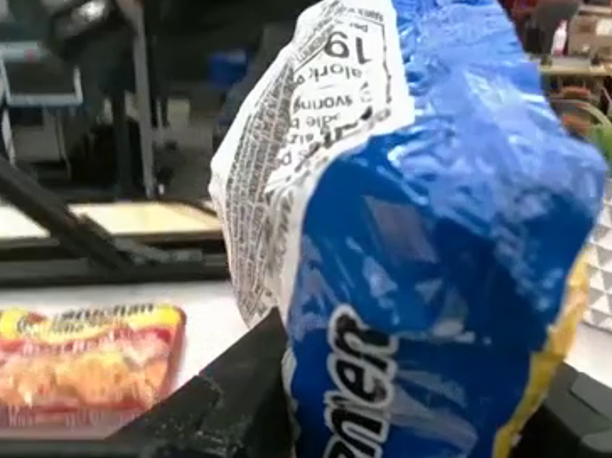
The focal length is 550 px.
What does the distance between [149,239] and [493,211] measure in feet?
1.601

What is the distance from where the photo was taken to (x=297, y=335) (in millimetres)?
72

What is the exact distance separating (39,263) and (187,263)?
12.7cm

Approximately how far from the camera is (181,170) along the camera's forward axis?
9.748 ft

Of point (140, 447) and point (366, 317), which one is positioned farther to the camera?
point (366, 317)

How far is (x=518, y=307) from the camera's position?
56mm

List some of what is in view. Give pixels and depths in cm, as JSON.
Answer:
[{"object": "crumpled blue-and-white pack", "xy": [417, 248], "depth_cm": 5.7}]

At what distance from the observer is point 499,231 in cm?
5.4

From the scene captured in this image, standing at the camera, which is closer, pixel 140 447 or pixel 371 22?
pixel 140 447

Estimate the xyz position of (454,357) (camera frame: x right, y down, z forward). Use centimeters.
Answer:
(1.7, 1.4, 6.0)

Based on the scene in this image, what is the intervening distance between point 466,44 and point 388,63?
1.1 cm

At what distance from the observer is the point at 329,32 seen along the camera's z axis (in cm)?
8.3

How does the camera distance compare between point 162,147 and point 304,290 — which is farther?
point 162,147

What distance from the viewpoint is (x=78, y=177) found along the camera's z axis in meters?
2.606

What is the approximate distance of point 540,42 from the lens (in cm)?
320.1

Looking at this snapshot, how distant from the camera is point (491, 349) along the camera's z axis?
5.9 centimetres

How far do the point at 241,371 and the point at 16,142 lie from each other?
8.995 ft

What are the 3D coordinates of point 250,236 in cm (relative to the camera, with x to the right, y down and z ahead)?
(-1.0, 0.1, 9.9)
